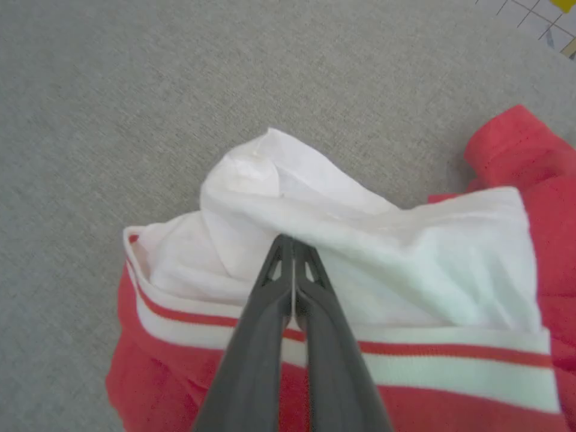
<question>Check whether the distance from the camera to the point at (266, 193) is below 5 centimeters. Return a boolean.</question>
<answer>false</answer>
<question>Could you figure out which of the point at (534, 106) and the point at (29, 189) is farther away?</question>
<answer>the point at (534, 106)</answer>
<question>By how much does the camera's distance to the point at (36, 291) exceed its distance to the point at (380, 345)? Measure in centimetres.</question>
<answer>3.4 centimeters</answer>
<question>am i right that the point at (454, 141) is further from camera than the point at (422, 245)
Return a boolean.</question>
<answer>true</answer>
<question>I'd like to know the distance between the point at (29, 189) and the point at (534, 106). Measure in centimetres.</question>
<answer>30.1 centimeters</answer>
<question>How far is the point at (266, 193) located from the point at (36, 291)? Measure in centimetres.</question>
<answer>12.1 centimeters</answer>
